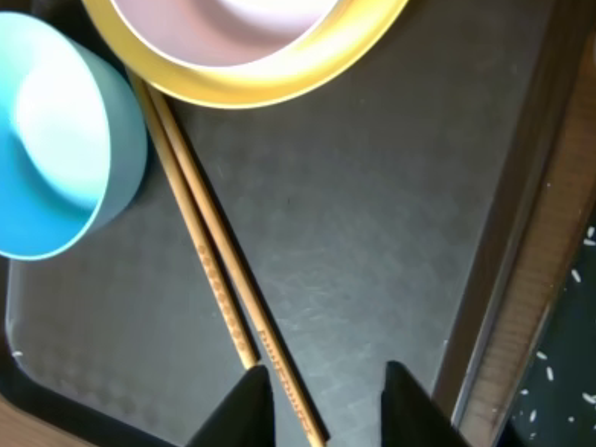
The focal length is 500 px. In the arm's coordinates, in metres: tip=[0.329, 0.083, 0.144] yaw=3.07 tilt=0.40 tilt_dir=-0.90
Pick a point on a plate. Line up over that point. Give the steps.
Plate: at (269, 81)
Where the gripper would land: (406, 256)
Error right in the picture ≈ -0.065 m
Error up in the picture ≈ 0.083 m
Picture right, in the arm's axes = (cos(yaw), sin(yaw)) = (cos(3.07), sin(3.07)) = (-0.997, 0.072)
Picture up, in the arm's axes = (-sin(yaw), cos(yaw)) = (-0.072, -0.997)
Move = error right × picture right + error up × picture up = -0.065 × (-0.997, 0.072) + 0.083 × (-0.072, -0.997) = (0.059, -0.087) m
New position = tip + move = (0.329, 0.083) + (0.059, -0.087) = (0.388, -0.004) m
Distance to move = √(0.059² + (-0.087)²) = 0.105 m
Lined up to begin with (within 0.02 m)? 0.105 ≥ 0.02, so no
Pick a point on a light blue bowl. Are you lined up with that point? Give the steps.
Light blue bowl: at (32, 115)
Where the gripper would land: (406, 256)
Error right in the picture ≈ -0.222 m
Error up in the picture ≈ 0.071 m
Picture right, in the arm's axes = (cos(yaw), sin(yaw)) = (cos(3.07), sin(3.07)) = (-0.997, 0.072)
Picture up, in the arm's axes = (-sin(yaw), cos(yaw)) = (-0.072, -0.997)
Move = error right × picture right + error up × picture up = -0.222 × (-0.997, 0.072) + 0.071 × (-0.072, -0.997) = (0.216, -0.087) m
New position = tip + move = (0.329, 0.083) + (0.216, -0.087) = (0.545, -0.004) m
Distance to move = √(0.216² + (-0.087)²) = 0.233 m
Lined up (within 0.02 m)? 0.233 ≥ 0.02, so no
